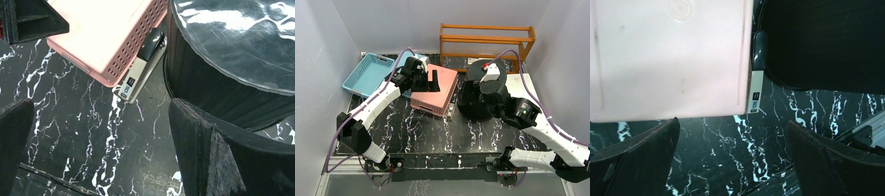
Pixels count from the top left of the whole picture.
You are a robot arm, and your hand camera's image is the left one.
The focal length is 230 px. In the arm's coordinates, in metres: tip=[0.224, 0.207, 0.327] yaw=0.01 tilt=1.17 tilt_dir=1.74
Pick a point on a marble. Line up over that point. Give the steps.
Marble: pixel (101, 169)
Where the gripper would land: (160, 125)
Offset right in the picture: about -0.117 m
Offset up in the picture: about -0.081 m
Picture right, in the arm's axes = (cos(yaw), sin(yaw)) = (cos(0.01), sin(0.01)) = (1.000, 0.010)
Picture up, in the arm's axes = (-sin(yaw), cos(yaw)) = (-0.010, 1.000)
Move = offset right * picture right + offset up * picture up = -0.117 * (1.000, 0.010) + (-0.081) * (-0.010, 1.000) = (-0.116, -0.082) m
Goal = tip + move = (0.224, 0.207) + (-0.116, -0.082) = (0.108, 0.125) m
Distance to move = sqrt((-0.116)^2 + (-0.082)^2) = 0.142 m
Lined up before moving (within 0.02 m)? 0.142 >= 0.02, so no
